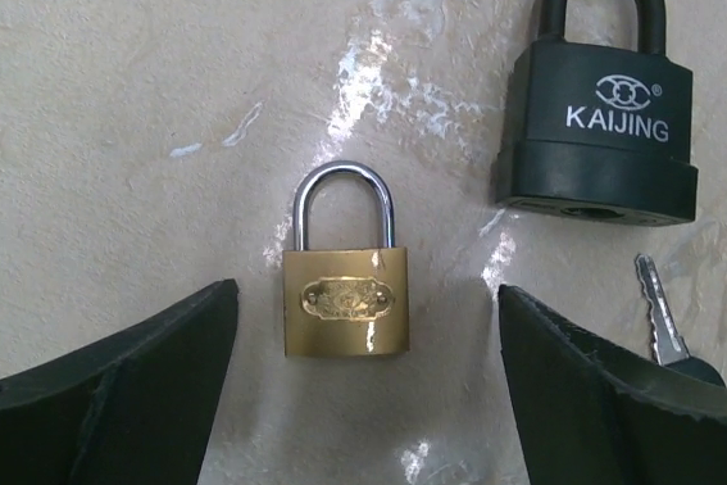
Which edge of the black padlock at [595, 148], left or right as the camera sees it, should a person grab to hold it at the end nearest the gripper?
=> left
Suppose the image were accidentally flipped horizontally. Would the brass padlock at [344, 295] then show up to the left or right of the key at [669, 350]?
=> right
With image x growing to the right, if the target is the brass padlock at [344, 295] and the gripper is at the black padlock at [595, 148], is the error (target x minus gripper x) positive or negative?
=> negative
When handing tools across in bottom-to-top image order, which of the key at [669, 350] or the black padlock at [595, 148] passes over last?
=> the black padlock
Would the key at [669, 350] be on the left or right hand side of a person facing the camera head-on?
=> left
